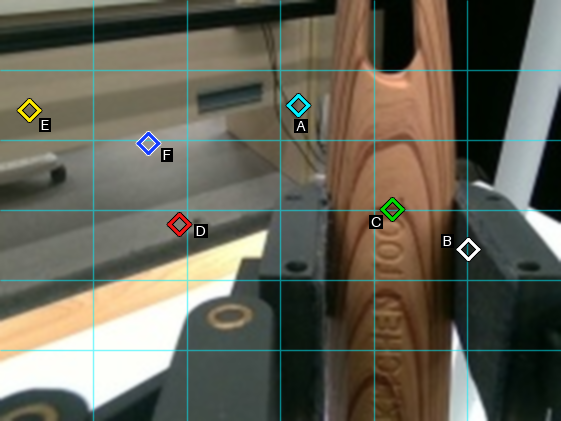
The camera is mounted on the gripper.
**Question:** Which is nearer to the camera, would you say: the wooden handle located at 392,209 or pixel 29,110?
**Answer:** the wooden handle located at 392,209

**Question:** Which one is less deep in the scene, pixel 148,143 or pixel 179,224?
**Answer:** pixel 179,224

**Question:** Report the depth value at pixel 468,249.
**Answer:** 0.09 meters

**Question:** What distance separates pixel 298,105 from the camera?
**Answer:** 1.81 meters

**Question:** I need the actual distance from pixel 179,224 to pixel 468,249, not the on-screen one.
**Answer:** 1.74 meters

